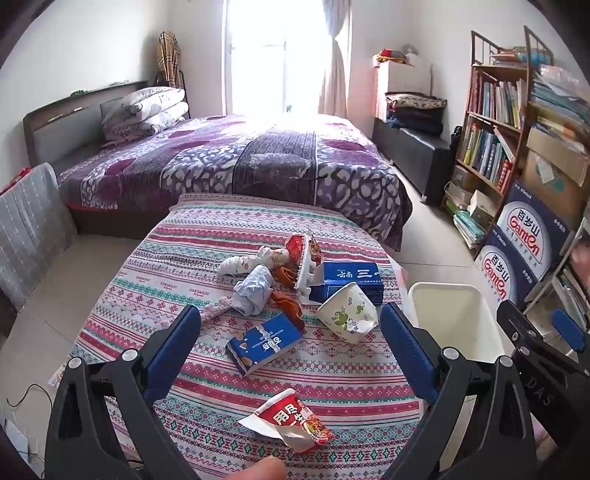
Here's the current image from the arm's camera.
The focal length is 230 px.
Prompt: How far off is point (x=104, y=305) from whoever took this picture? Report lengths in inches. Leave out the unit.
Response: 13.0

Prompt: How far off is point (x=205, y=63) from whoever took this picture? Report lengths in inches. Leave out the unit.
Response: 74.7

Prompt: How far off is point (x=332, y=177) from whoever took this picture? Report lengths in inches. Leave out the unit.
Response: 25.7

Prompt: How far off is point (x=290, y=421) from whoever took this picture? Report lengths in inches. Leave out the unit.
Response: 7.4

